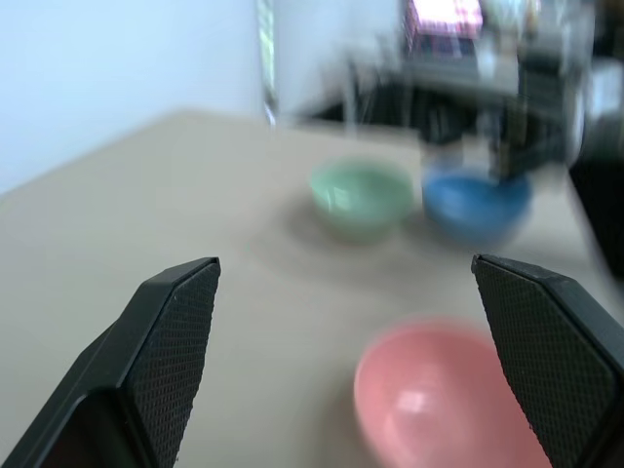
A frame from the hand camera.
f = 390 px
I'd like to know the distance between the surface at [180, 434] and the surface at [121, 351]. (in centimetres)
2.5 cm
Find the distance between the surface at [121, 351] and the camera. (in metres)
0.060 m
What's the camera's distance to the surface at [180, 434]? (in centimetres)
7.3 cm
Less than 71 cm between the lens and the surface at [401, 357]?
yes
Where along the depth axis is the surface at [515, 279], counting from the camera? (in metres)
0.083 m
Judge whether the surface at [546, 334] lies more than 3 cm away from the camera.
yes
